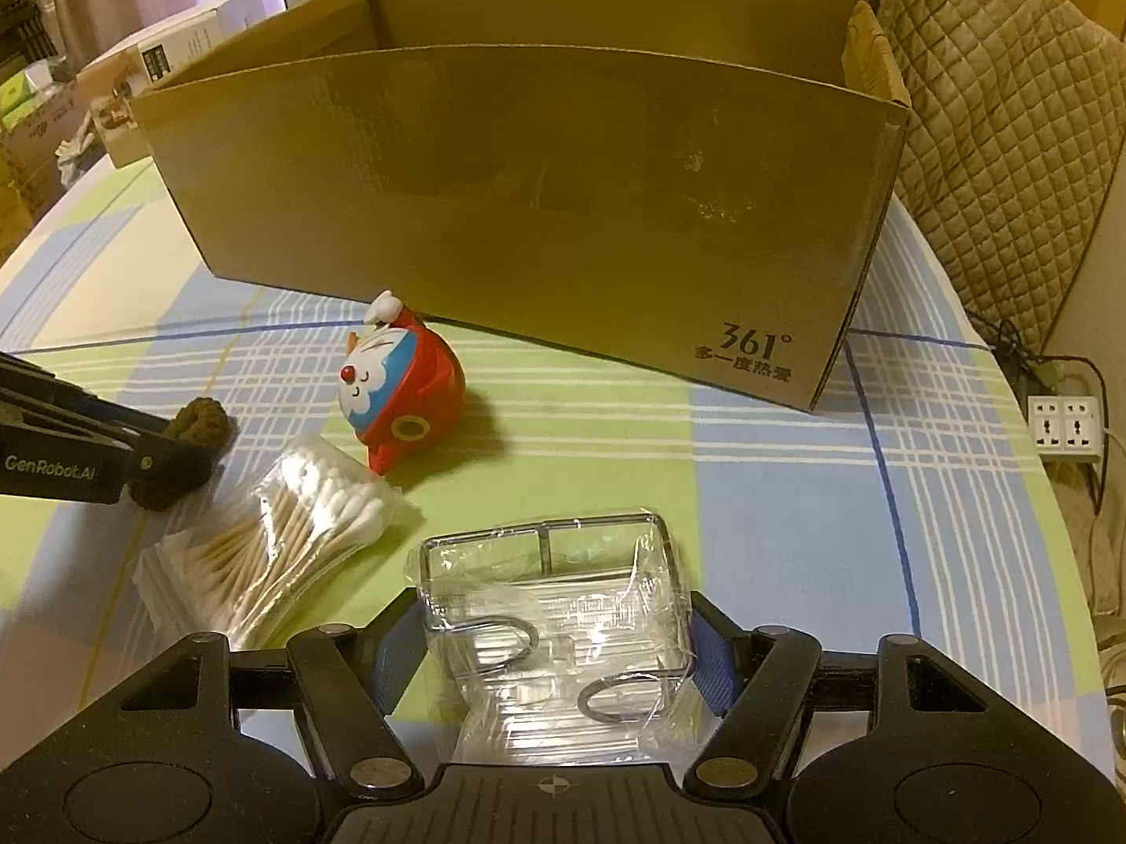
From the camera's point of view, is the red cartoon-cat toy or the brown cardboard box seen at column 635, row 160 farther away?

red cartoon-cat toy

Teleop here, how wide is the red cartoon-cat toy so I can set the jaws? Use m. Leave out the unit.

0.042

